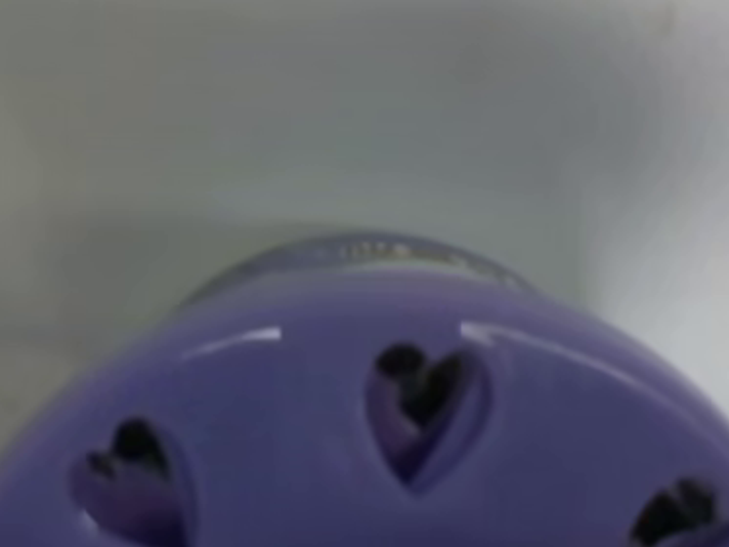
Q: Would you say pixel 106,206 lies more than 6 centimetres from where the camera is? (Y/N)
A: Y
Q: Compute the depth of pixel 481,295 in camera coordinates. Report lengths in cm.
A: 8.5
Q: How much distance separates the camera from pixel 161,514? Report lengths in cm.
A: 8.5
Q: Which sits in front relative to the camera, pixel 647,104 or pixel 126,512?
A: pixel 126,512
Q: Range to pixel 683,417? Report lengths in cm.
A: 8.6
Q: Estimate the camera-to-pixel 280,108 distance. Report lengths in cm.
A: 14.7
